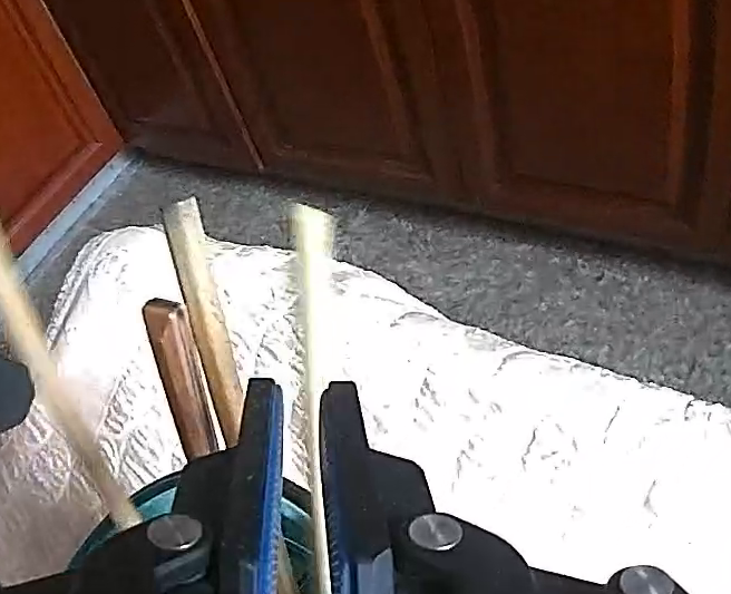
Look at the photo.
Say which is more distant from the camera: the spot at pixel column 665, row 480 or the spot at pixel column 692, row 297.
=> the spot at pixel column 692, row 297
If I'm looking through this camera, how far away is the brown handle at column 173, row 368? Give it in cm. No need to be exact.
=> approx. 16 centimetres
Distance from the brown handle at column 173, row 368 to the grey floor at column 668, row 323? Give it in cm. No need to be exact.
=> approx. 89 centimetres
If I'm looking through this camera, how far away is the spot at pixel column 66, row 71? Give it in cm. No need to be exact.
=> approx. 120 centimetres
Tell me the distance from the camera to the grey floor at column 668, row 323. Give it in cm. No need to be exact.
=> approx. 91 centimetres
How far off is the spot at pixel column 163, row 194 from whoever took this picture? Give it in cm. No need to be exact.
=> approx. 136 centimetres
